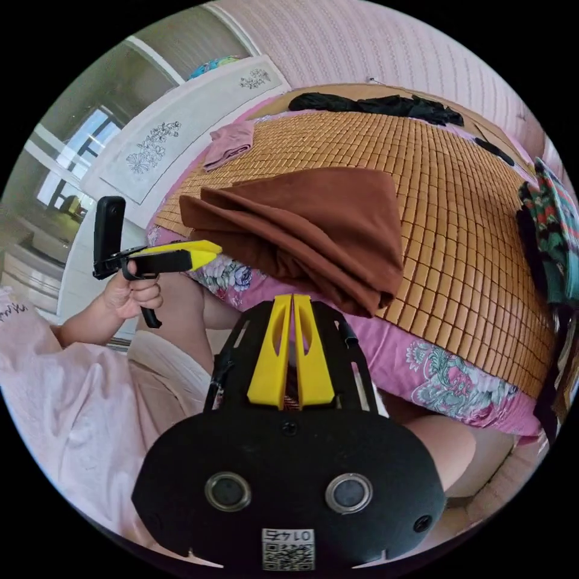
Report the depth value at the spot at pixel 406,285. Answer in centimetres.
21.4 centimetres

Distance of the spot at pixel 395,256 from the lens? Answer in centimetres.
21.4 centimetres

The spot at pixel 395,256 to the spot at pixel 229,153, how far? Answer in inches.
26.4 inches

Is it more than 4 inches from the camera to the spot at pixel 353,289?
Yes

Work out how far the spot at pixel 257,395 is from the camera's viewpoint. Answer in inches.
2.3 inches

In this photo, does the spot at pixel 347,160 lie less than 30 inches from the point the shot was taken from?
Yes

